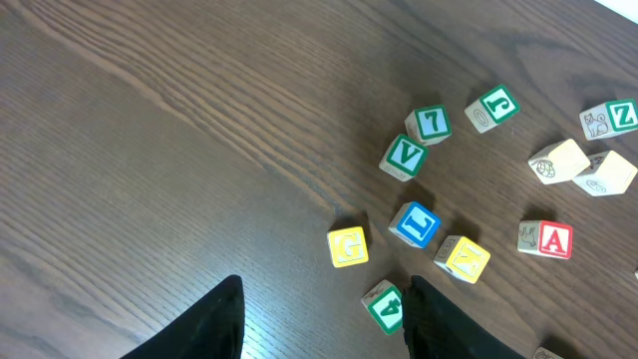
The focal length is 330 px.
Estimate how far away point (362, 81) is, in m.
0.33
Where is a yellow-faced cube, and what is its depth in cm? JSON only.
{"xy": [346, 239], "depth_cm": 27.6}
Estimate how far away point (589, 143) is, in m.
0.33
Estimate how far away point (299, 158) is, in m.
0.32
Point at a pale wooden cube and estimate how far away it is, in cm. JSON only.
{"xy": [605, 179], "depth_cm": 29.2}
